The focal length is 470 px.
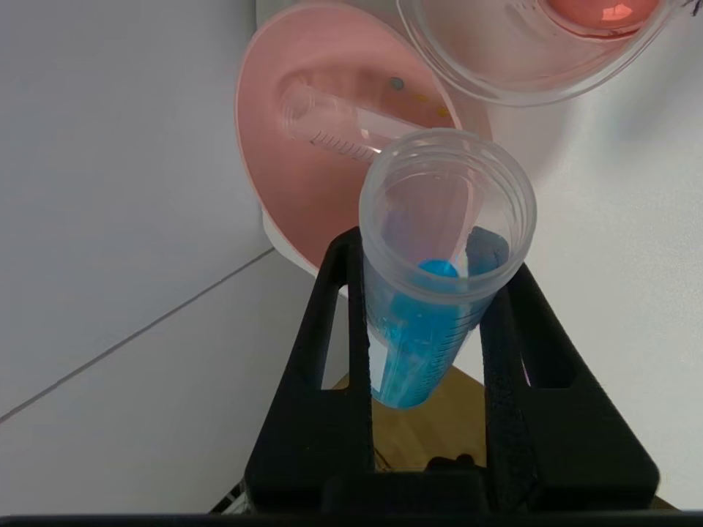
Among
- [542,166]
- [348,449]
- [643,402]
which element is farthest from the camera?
[643,402]

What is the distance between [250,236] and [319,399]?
369 millimetres

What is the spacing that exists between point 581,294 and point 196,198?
0.276m

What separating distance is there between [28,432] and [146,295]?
0.384 feet

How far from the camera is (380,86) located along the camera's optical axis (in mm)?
270

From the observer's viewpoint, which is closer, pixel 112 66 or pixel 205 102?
pixel 112 66

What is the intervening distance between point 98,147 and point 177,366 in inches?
8.57

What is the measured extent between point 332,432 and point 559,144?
0.219 m

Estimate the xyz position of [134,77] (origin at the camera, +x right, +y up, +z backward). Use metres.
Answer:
(-0.125, 0.108, -0.279)

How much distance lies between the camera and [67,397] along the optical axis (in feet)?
1.141

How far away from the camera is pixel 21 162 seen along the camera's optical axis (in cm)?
25.4

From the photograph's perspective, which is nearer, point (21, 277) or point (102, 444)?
point (21, 277)

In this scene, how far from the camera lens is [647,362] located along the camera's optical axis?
0.872ft

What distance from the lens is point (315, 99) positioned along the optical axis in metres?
0.271

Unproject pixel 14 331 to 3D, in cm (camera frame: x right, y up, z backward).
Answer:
(-20.2, -4.1, -29.5)

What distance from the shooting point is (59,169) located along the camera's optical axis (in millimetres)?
270

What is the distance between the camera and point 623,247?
0.799ft

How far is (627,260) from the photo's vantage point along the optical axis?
245mm

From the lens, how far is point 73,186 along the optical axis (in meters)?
0.282

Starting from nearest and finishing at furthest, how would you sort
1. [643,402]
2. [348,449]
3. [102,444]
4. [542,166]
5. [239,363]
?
[348,449] < [542,166] < [643,402] < [102,444] < [239,363]

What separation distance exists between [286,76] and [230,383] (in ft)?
1.169

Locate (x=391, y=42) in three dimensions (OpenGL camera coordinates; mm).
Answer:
(21, 114, -241)

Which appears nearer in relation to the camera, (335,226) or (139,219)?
(335,226)
